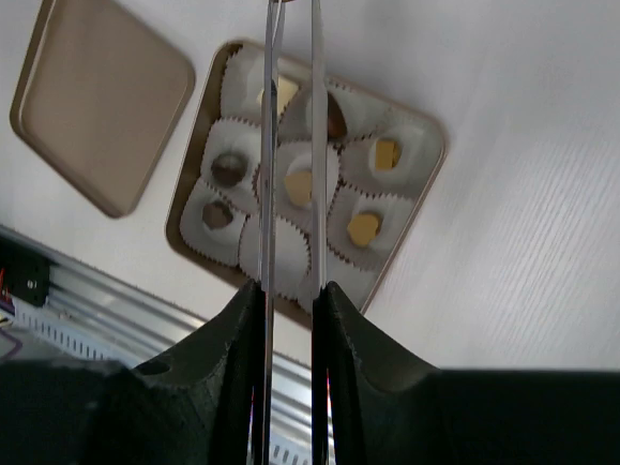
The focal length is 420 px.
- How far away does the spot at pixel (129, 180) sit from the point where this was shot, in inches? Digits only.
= 17.0
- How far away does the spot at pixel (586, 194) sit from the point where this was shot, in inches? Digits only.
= 11.8
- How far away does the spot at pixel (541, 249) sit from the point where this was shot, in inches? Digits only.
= 12.5
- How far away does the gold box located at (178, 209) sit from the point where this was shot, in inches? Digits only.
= 14.5
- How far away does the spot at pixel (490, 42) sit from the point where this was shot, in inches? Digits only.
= 11.7
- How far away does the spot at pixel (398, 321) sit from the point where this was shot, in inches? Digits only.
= 14.5
